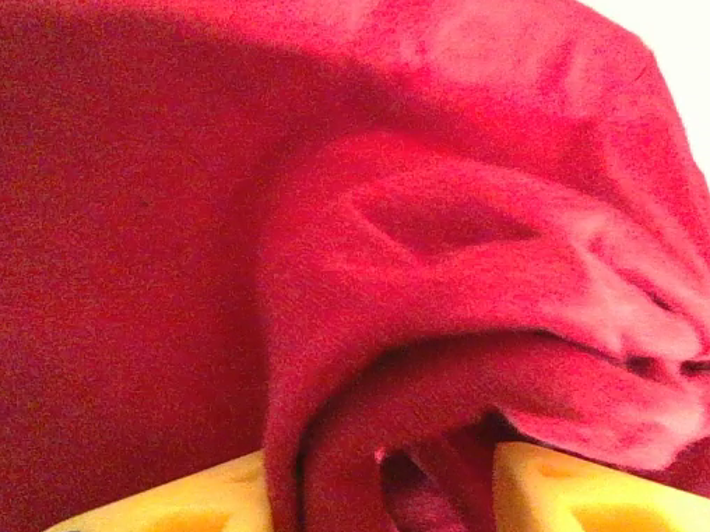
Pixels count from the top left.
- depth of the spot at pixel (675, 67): 31.6 cm
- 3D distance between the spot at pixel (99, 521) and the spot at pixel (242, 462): 2.1 cm
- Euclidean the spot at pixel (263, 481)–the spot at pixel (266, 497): 0.6 cm
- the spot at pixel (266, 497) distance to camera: 7.3 cm
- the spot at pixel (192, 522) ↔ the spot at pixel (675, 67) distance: 36.0 cm
